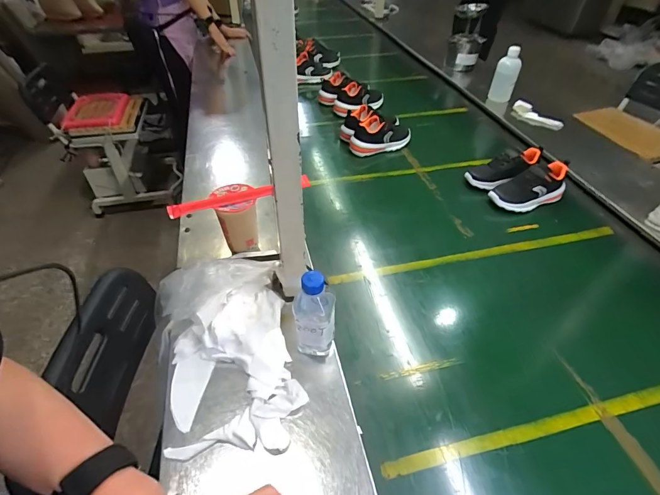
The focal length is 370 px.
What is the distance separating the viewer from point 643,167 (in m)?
0.978

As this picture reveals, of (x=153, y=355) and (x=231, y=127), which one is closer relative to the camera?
(x=231, y=127)

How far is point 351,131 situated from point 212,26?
884mm

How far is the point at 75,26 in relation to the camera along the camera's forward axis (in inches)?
66.85

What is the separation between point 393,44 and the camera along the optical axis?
1.841 meters

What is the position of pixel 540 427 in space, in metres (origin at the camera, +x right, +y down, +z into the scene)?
(0.311, 0.265, 0.539)

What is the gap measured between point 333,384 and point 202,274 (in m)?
0.277

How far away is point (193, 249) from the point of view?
83.5 centimetres

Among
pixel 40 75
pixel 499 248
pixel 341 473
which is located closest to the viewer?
pixel 341 473

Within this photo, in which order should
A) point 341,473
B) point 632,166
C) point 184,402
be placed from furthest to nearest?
1. point 632,166
2. point 184,402
3. point 341,473

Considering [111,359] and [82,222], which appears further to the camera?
[82,222]

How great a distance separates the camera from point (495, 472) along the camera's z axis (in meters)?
0.497

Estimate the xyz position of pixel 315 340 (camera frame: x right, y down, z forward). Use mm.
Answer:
(-22, 141, 554)

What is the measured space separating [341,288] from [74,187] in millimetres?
1809

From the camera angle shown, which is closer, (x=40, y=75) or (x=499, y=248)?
(x=499, y=248)

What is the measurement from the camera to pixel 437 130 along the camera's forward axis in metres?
1.210

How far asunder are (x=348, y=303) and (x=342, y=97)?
800 millimetres

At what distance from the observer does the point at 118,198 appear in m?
1.796

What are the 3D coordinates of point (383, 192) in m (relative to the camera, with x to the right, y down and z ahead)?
(0.139, -0.142, 0.945)

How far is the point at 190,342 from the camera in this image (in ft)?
1.967

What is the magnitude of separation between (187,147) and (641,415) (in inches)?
45.79

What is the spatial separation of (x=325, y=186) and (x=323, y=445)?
2.075 ft

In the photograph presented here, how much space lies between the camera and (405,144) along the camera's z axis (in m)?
1.103
